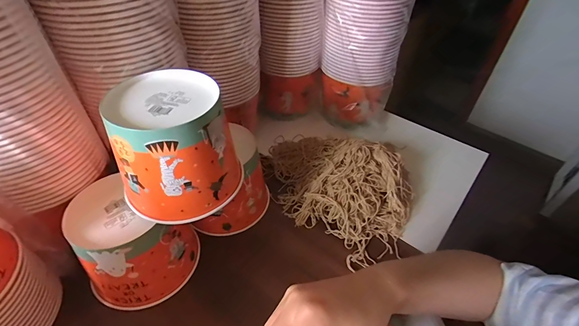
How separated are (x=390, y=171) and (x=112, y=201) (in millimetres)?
446

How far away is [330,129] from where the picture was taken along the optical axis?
0.78m

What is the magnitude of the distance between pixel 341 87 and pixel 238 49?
0.823 ft

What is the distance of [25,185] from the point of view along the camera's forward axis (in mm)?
369

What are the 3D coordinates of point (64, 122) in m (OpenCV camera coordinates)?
(-0.276, -0.050, 0.379)

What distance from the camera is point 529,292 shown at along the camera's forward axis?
0.30 metres

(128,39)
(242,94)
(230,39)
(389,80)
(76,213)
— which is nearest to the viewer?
(128,39)

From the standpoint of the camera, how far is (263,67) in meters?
0.68

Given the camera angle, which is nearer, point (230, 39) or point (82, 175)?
point (82, 175)

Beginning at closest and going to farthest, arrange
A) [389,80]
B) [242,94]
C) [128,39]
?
1. [128,39]
2. [242,94]
3. [389,80]

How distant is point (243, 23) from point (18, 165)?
1.176 feet

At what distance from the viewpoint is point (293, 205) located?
578mm

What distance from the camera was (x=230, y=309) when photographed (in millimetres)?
458

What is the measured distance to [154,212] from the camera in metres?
0.39

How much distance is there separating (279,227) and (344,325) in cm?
35.3

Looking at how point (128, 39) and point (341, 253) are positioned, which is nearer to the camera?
point (128, 39)

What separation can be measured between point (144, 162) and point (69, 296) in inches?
11.19

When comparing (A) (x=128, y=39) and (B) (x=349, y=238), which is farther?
(B) (x=349, y=238)

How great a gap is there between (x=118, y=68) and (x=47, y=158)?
0.14 metres

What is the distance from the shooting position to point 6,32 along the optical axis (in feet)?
0.96

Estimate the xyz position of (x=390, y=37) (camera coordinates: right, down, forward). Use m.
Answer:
(0.201, -0.251, 0.616)

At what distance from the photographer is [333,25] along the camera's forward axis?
0.60 metres

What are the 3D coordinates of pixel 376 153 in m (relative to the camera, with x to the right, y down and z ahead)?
(0.162, -0.018, 0.576)
